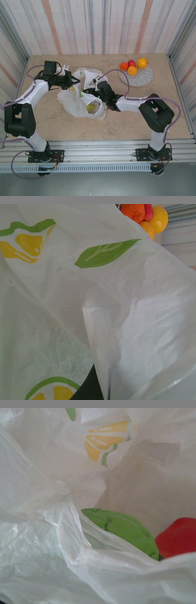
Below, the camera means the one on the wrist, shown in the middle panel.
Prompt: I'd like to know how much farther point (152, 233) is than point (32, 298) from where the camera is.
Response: Approx. 8.7 inches

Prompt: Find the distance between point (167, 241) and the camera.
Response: Approx. 28.9 inches

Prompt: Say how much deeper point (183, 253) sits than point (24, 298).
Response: Approx. 19.7 inches

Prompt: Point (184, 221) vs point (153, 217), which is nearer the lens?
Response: Point (153, 217)

